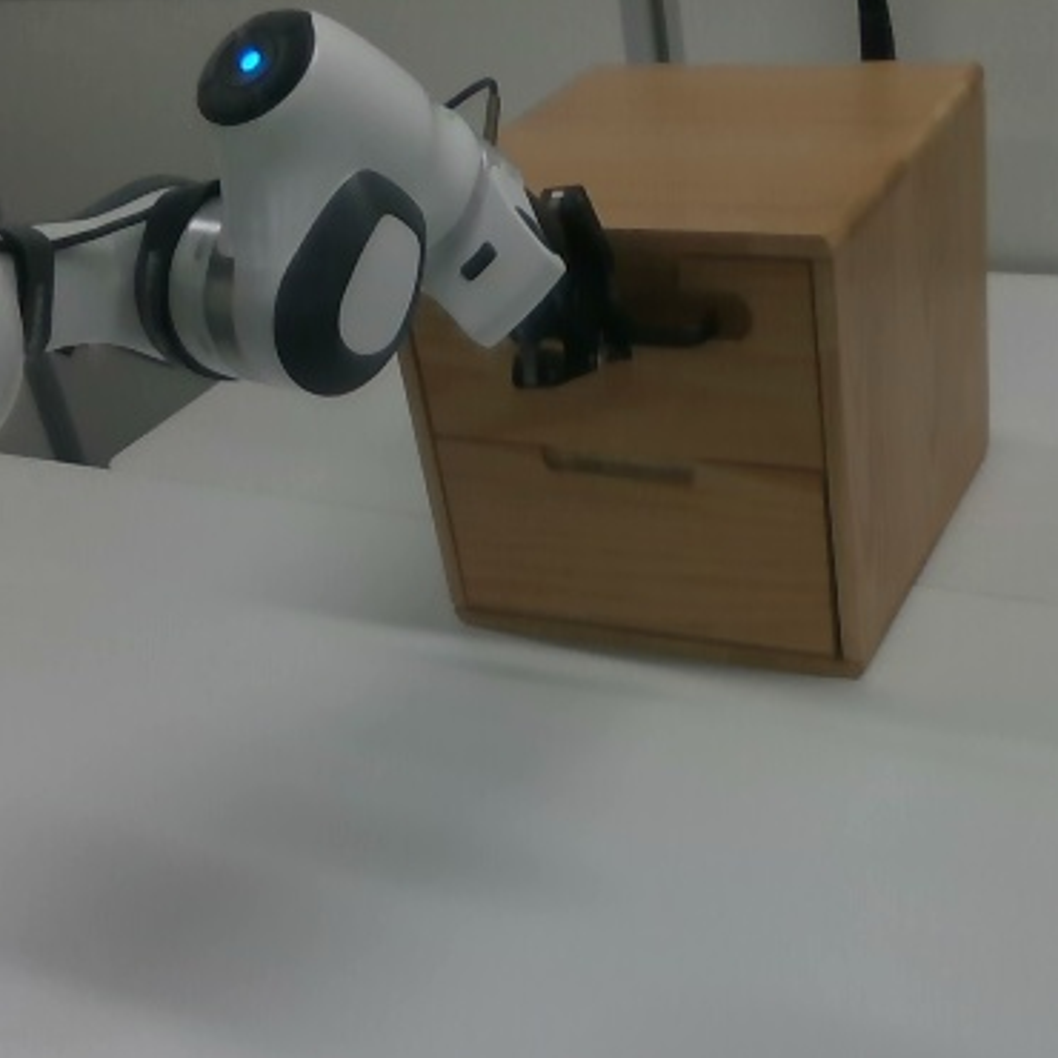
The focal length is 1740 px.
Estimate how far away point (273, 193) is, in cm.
84.1
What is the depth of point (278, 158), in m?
0.836
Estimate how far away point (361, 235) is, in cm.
85.3
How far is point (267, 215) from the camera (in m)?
0.844
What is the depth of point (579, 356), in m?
1.078
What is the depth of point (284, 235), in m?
0.845
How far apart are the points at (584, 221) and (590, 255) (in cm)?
3.0
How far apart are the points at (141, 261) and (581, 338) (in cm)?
30.0
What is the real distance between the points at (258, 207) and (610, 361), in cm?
32.6
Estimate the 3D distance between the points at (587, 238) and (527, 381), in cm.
10.6
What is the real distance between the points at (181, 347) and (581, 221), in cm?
28.9
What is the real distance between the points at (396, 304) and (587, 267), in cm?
21.9
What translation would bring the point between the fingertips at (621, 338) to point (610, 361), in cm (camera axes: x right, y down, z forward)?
-0.7, 1.9, -2.2
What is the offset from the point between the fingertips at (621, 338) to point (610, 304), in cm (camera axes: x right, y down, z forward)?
-0.7, -1.6, -3.2
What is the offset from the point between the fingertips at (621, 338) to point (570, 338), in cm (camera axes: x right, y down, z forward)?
-3.2, 0.7, -4.2
